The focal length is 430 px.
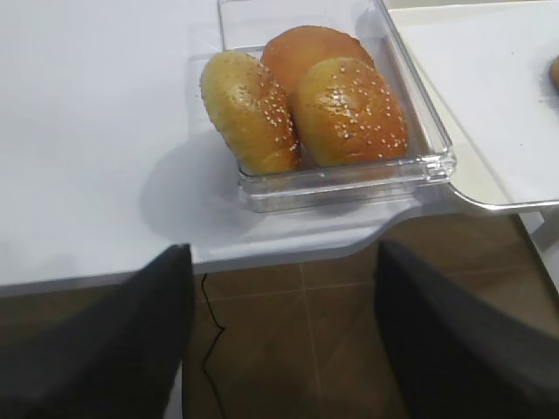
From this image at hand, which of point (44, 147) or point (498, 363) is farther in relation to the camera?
point (44, 147)

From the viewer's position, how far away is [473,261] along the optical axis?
1.141m

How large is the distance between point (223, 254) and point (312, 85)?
0.118m

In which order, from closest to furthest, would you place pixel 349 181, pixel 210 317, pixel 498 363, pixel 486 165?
pixel 498 363 → pixel 349 181 → pixel 486 165 → pixel 210 317

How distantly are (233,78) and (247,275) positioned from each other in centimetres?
94.2

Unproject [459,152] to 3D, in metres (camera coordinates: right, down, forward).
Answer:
(0.135, -0.028, 0.323)

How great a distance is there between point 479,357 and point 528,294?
121.1cm

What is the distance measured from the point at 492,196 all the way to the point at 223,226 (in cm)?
18.7

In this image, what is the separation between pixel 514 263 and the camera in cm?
113.9

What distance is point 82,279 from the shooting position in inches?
10.47

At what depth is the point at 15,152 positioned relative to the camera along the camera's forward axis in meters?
0.319

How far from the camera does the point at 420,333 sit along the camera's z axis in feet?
0.289

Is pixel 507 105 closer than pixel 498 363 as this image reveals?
No

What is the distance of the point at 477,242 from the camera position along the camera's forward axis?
1.172 meters

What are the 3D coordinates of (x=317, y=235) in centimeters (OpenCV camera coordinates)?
(2.4, 3.0, 27.8)

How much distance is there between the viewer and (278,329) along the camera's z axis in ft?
3.445

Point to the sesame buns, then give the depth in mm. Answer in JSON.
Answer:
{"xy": [301, 110], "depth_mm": 249}

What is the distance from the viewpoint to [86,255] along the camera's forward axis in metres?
0.272
